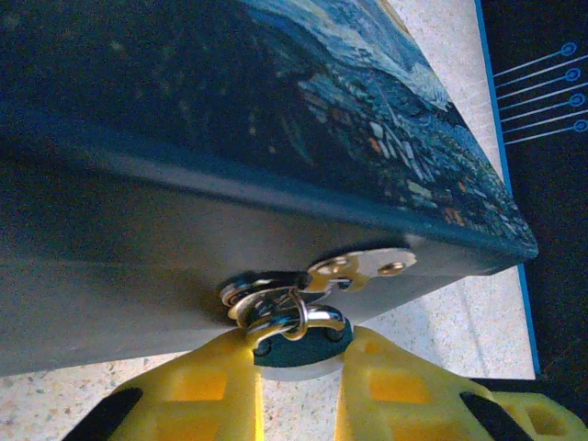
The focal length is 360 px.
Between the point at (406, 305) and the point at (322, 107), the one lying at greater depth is the point at (406, 305).
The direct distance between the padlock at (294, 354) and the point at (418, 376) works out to 1.1 in.
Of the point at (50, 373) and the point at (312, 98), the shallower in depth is the point at (312, 98).
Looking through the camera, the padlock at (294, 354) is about 3.3 in away.
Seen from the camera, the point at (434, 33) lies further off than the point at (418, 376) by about 12.6 in.
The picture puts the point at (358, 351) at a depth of 3.1 in.
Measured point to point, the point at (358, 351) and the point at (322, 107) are 2.0 in apart.
